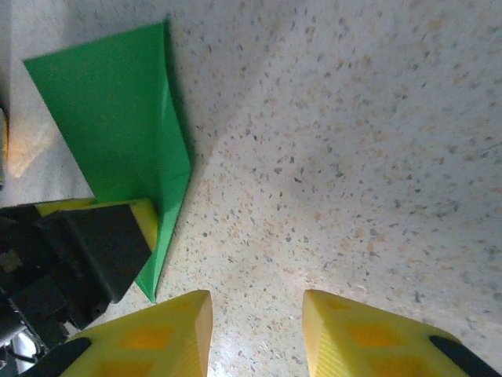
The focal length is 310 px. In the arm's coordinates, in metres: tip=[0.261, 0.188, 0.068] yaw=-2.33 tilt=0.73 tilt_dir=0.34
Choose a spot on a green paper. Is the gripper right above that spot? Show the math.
Green paper: pixel (118, 118)
Spot straight below the gripper: (338, 251)
Offset right in the image ≈ -0.150 m
Offset up in the image ≈ 0.067 m
Image right, in the arm's axes = (cos(yaw), sin(yaw)) = (cos(-2.33), sin(-2.33)) = (-0.688, -0.725)
Image up, in the arm's axes = (-sin(yaw), cos(yaw)) = (0.725, -0.688)
Move = offset right × image right + offset up × image up = -0.150 × (-0.688, -0.725) + 0.067 × (0.725, -0.688) = (0.152, 0.063) m
Goal = tip + move = (0.261, 0.188) + (0.152, 0.063) = (0.413, 0.251) m
Distance to move = √(0.152² + 0.063²) = 0.165 m
Lined up (within 0.02 m)? 0.165 ≥ 0.02, so no
